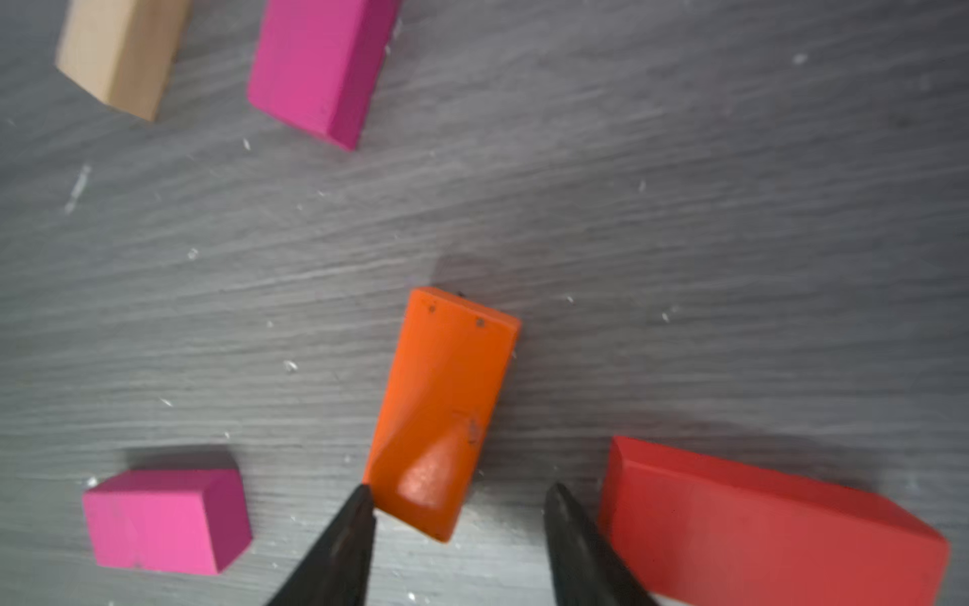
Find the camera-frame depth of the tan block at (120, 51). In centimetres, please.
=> 10.4 cm from the camera.
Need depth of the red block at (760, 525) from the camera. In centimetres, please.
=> Approximately 7.4 cm.
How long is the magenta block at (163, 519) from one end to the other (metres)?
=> 0.063 m.
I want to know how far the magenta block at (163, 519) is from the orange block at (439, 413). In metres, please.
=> The distance is about 0.111 m.
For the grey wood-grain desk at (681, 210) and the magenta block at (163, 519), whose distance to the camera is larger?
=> The magenta block is further away.
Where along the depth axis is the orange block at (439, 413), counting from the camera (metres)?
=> About 0.086 m from the camera.
